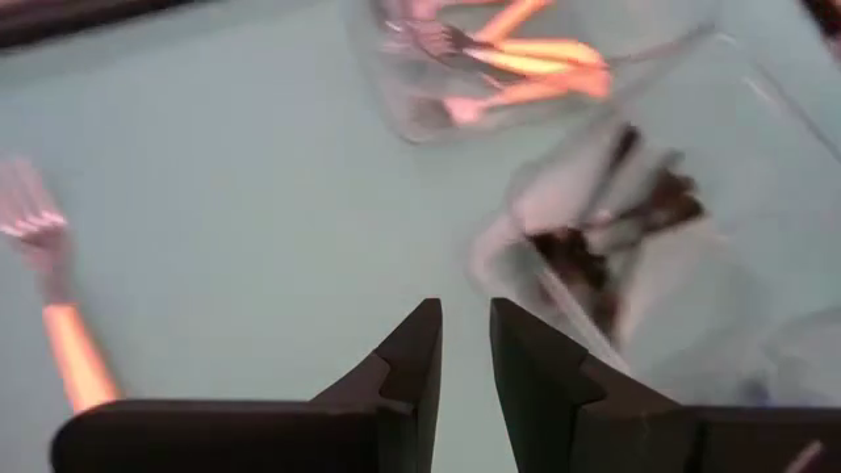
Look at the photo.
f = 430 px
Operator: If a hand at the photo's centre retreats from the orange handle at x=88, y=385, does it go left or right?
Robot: Right.
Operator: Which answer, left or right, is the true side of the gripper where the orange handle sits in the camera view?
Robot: Left.
